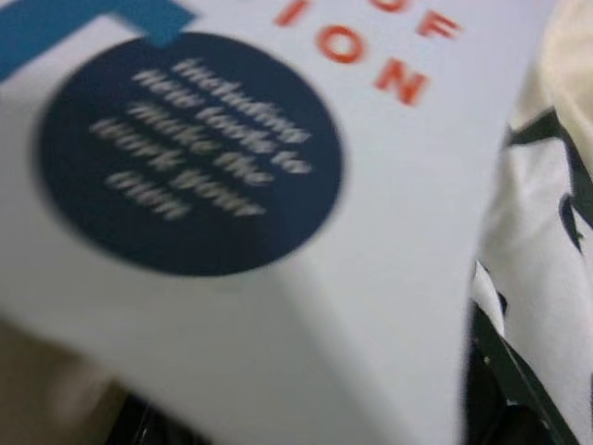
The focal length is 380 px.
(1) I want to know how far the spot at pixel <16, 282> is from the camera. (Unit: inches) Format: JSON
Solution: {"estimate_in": 3.3}
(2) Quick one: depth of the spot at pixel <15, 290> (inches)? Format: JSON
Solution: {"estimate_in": 3.3}
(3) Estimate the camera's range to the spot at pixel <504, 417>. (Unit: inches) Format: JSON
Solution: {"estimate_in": 2.5}
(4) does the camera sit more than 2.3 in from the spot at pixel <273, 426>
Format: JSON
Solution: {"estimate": true}
